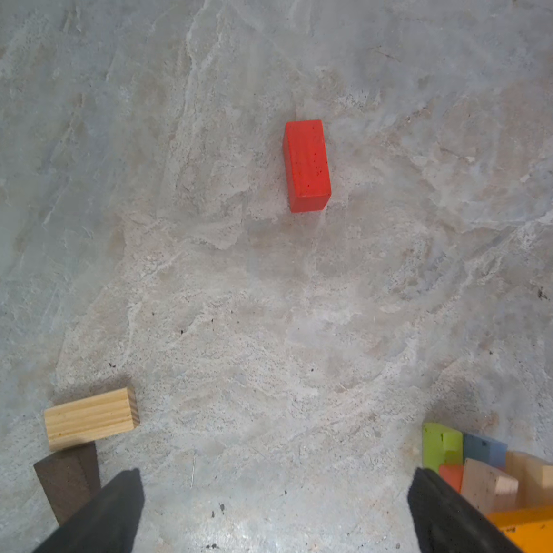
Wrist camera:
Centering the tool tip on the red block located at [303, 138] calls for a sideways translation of 24 millimeters to the right.
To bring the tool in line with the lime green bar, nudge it right.
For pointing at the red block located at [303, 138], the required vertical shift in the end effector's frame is up.
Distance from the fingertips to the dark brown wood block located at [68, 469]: 201 millimeters.
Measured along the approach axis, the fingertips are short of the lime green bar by 107 millimeters.
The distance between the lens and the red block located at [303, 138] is 254 millimeters.
